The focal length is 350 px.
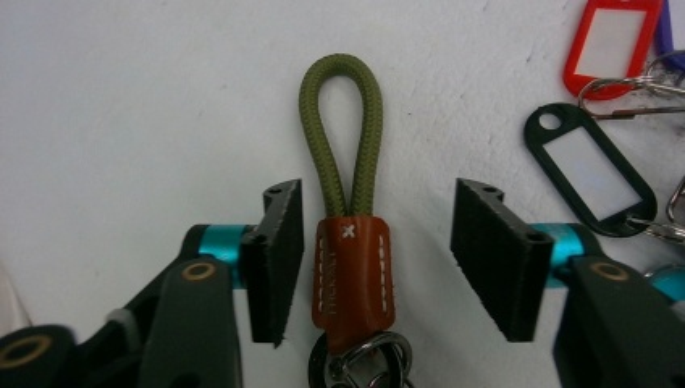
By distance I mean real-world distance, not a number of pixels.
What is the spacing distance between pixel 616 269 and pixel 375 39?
0.374ft

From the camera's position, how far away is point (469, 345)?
0.342 ft

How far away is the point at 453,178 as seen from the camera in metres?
0.119

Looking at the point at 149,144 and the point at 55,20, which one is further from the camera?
the point at 55,20

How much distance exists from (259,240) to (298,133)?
7.2 centimetres

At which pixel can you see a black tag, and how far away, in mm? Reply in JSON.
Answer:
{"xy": [590, 173], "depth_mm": 110}

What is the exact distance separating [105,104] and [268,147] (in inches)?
3.21

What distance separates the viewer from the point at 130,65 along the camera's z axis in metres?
0.157

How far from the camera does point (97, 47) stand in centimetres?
16.4

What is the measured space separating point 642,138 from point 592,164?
20 mm

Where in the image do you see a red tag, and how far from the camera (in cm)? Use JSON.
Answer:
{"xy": [609, 41], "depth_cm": 12.1}

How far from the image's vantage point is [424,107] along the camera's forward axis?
128mm

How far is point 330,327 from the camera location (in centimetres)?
10.3

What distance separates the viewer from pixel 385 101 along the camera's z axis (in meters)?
0.132

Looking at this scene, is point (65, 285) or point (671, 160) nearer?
point (671, 160)

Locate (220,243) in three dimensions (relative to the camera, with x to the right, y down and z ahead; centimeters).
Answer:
(-2.5, 1.0, 7.2)

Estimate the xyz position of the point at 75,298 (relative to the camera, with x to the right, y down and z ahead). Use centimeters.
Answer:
(-9.9, 3.9, 12.9)

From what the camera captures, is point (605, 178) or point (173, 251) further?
point (173, 251)

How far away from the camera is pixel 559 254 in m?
0.069
